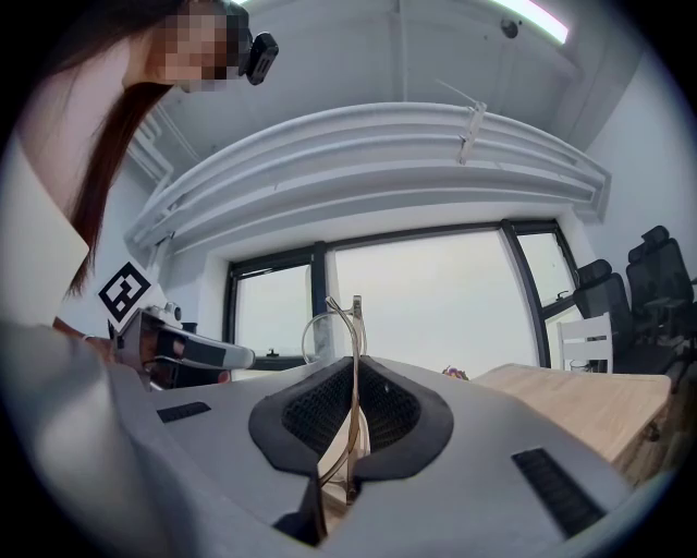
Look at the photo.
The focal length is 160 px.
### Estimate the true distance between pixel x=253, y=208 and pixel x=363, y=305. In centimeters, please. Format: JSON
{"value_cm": 114.0}

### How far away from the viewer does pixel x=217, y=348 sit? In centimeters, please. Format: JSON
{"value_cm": 13.2}

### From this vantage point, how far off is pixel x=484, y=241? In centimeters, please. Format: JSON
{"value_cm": 121.0}

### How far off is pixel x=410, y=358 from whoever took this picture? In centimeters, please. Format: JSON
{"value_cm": 103.4}

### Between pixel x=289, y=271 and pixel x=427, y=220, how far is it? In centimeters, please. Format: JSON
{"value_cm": 116.7}

